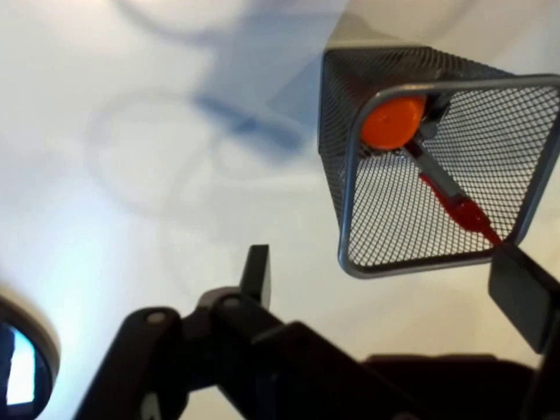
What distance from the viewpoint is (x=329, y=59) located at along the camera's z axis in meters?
0.246

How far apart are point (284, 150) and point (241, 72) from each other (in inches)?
2.36

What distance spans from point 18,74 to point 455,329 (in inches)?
17.04

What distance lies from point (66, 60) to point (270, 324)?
0.202m

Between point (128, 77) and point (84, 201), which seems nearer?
point (128, 77)

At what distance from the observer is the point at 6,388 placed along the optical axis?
1.123 ft

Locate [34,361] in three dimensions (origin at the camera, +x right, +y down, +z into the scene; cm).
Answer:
(-18.6, 11.5, 33.5)

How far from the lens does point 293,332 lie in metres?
0.096

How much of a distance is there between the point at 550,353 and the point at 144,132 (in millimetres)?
240

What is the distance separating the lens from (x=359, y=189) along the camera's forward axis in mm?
311

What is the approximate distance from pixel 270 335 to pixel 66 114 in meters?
0.214

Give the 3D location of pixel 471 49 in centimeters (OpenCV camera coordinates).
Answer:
(12.4, -10.4, 27.1)

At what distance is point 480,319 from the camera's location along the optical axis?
442 mm

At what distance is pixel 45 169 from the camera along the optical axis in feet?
0.884

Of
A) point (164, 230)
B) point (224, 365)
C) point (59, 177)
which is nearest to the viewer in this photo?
point (224, 365)

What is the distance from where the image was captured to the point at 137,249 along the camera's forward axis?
1.035 feet

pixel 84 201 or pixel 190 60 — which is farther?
pixel 84 201

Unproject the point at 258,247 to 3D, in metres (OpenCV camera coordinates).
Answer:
(-0.008, 0.013, 0.153)

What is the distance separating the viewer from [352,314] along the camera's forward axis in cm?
39.8

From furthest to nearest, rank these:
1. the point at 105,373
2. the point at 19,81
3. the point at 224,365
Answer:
the point at 19,81 → the point at 224,365 → the point at 105,373

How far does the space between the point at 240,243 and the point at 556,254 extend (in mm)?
310

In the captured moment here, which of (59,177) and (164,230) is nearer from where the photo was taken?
(59,177)

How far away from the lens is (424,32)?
0.260 metres
